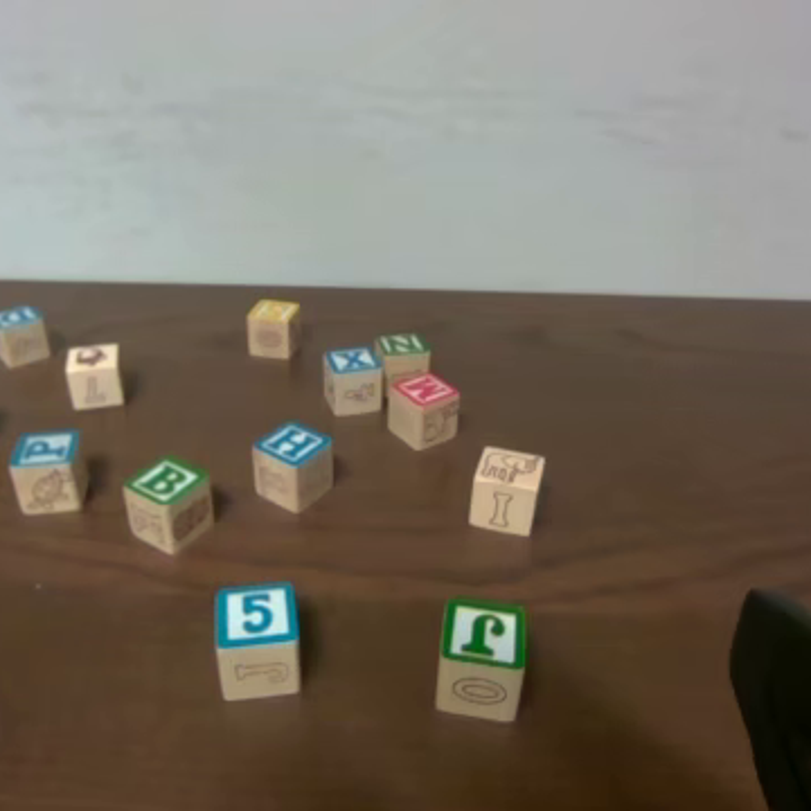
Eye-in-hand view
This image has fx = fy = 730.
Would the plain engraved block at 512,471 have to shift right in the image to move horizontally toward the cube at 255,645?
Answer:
no
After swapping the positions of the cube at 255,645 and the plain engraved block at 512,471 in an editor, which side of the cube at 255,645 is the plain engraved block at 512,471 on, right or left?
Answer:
left
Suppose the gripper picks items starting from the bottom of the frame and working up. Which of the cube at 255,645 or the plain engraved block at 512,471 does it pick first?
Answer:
the cube
